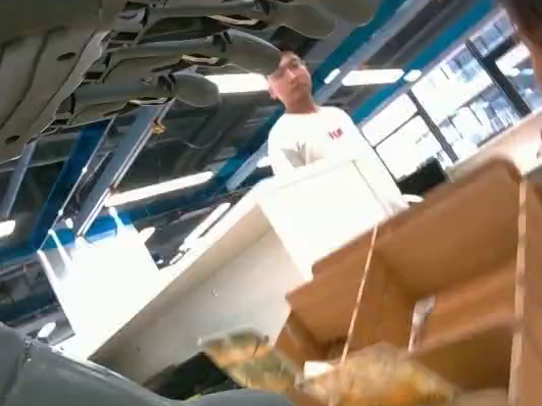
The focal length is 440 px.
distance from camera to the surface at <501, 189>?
24.7 centimeters
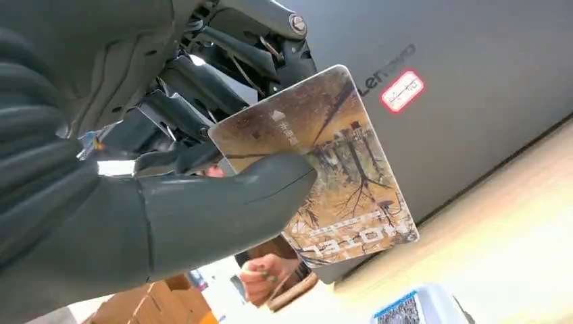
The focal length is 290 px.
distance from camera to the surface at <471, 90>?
27.0 centimeters
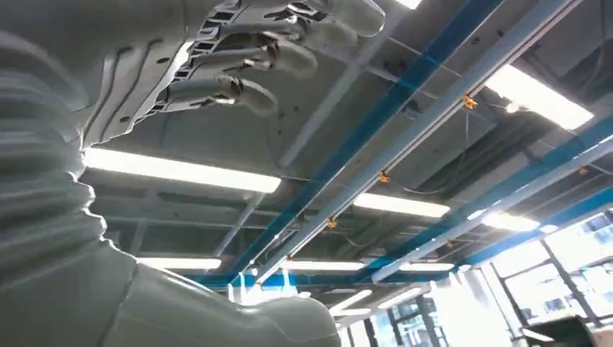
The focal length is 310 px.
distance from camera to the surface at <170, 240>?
337.5 centimeters
